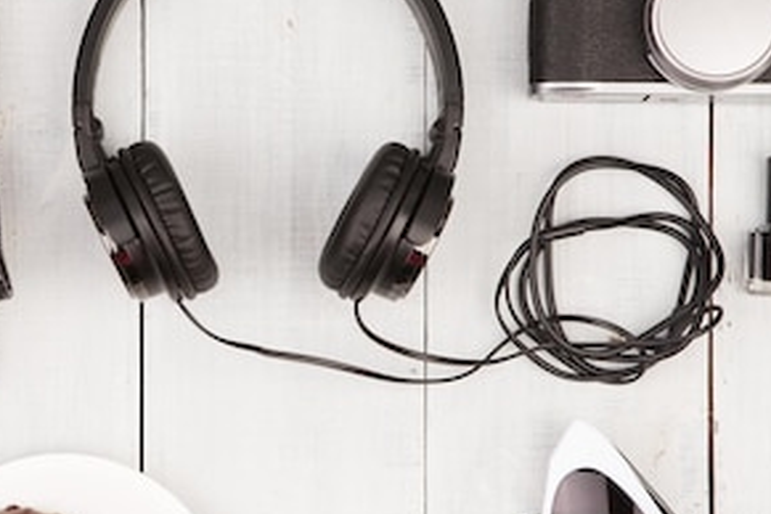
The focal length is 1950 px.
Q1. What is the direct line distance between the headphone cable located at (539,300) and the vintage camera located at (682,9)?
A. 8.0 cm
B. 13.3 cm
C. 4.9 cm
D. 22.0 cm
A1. B

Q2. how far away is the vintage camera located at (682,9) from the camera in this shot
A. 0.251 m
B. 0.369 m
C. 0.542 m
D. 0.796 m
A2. D

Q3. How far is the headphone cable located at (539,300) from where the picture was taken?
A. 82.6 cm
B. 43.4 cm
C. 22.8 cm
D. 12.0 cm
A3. A

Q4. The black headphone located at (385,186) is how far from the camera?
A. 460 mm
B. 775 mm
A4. B

